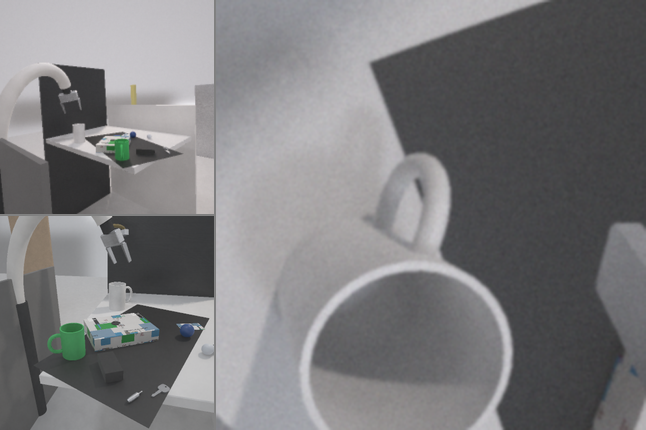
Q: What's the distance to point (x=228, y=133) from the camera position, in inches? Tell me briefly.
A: Maybe 11.3 inches.
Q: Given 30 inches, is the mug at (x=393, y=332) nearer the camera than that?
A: Yep
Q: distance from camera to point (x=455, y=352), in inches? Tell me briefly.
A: Looks like 10.2 inches.
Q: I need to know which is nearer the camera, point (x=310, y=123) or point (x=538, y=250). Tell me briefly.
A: Looks like point (x=310, y=123).
